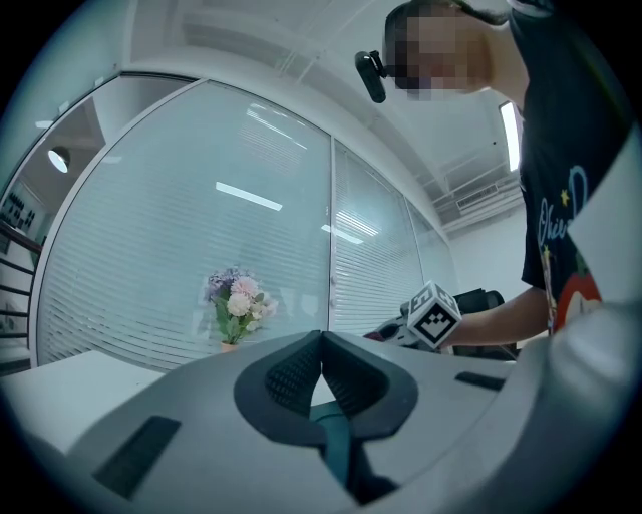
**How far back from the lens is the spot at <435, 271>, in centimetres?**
153.7 cm

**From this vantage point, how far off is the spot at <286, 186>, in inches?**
25.9 in

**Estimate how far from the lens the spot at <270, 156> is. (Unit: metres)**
0.653 m

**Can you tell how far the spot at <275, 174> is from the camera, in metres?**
0.641 m

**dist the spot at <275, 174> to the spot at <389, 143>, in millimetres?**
2408 mm

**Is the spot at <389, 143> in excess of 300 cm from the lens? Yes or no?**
no

